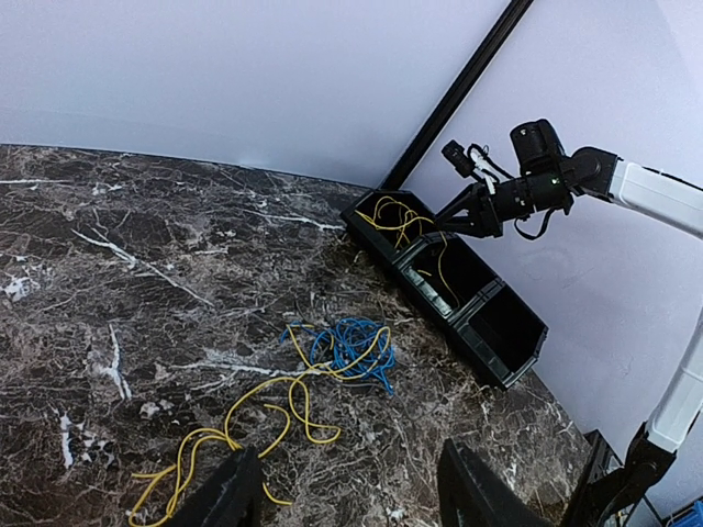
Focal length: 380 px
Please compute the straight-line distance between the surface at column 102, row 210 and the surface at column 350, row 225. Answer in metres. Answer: 0.364 metres
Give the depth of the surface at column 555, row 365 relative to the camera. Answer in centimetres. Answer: 65.2 centimetres
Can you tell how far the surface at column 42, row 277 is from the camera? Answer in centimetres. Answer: 26.1 centimetres
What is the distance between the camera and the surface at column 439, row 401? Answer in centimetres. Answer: 42.5 centimetres
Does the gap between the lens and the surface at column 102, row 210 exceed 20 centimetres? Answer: yes
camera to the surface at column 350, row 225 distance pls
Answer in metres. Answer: 0.591 metres
